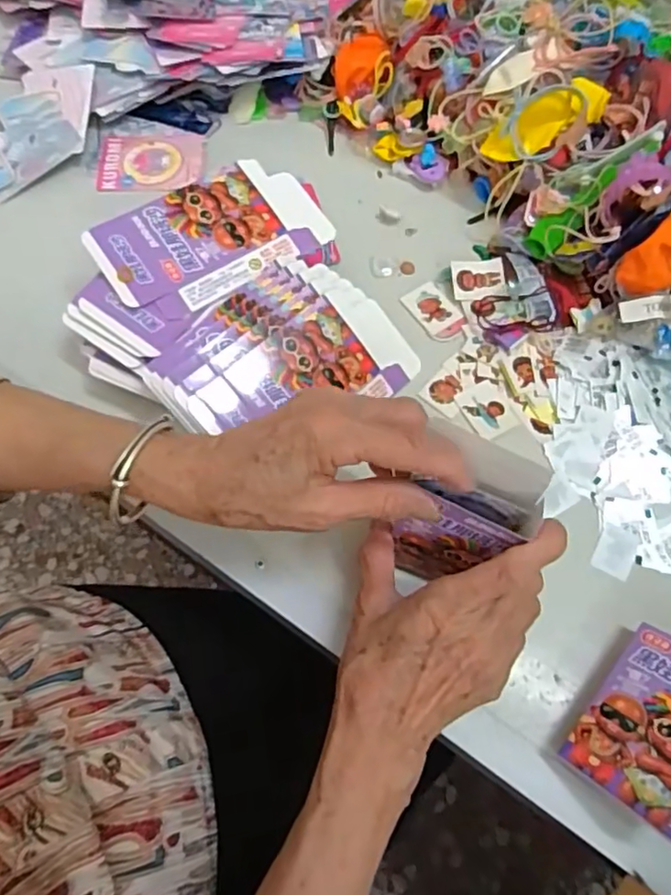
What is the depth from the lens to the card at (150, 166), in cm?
51.5
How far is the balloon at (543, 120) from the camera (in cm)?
44.6
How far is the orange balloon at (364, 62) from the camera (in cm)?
52.6
